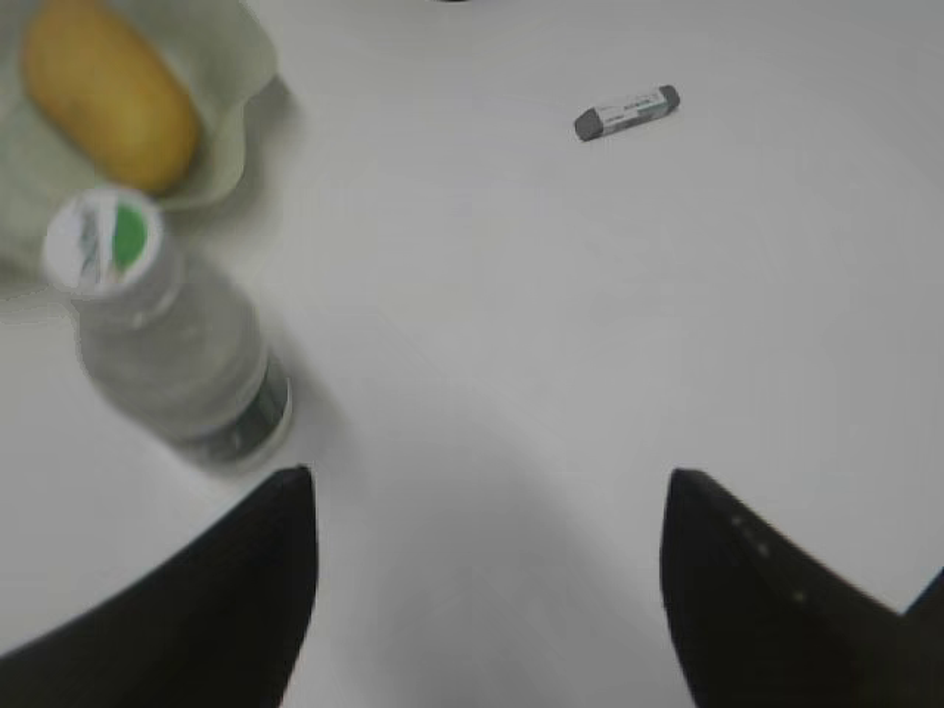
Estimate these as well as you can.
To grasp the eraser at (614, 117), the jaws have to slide right.
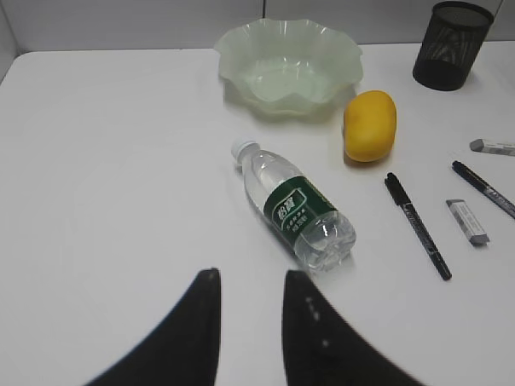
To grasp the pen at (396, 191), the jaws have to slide right.
